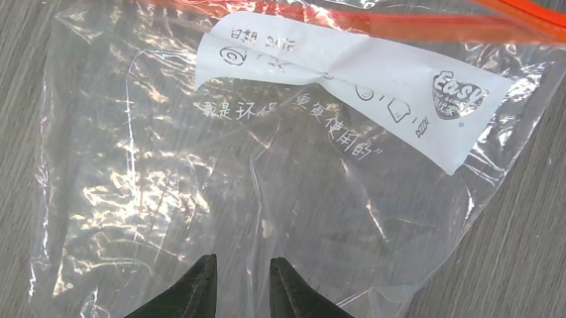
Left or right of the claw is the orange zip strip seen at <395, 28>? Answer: Right.
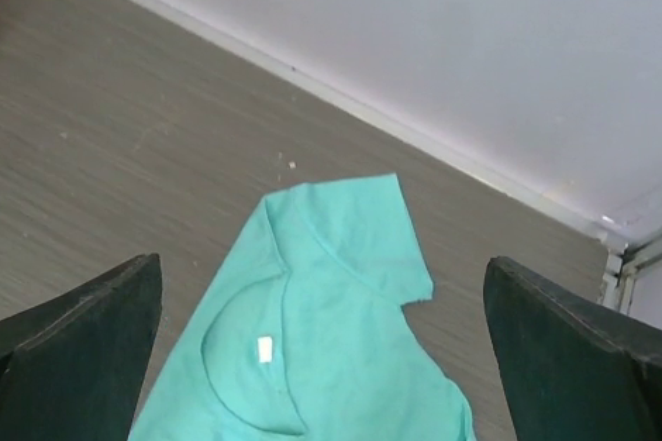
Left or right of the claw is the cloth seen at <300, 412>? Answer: Left.
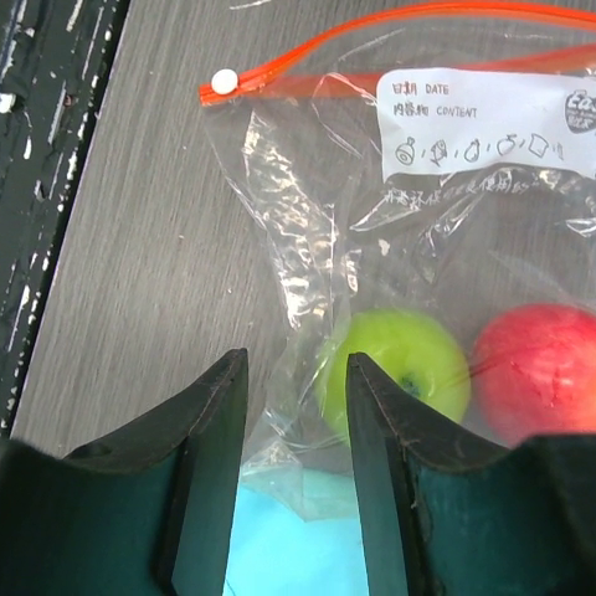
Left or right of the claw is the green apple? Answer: Right.
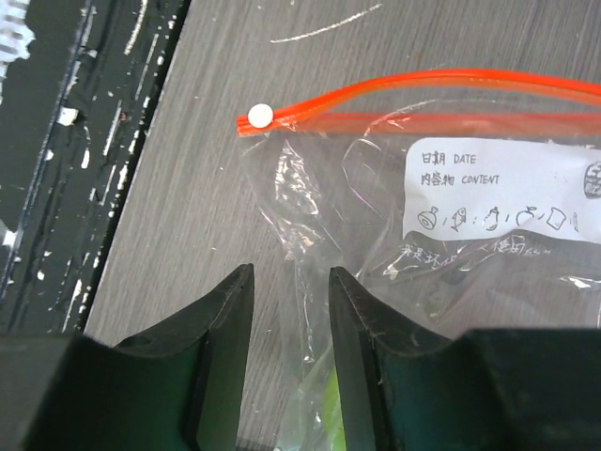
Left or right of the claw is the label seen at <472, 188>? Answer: Right.
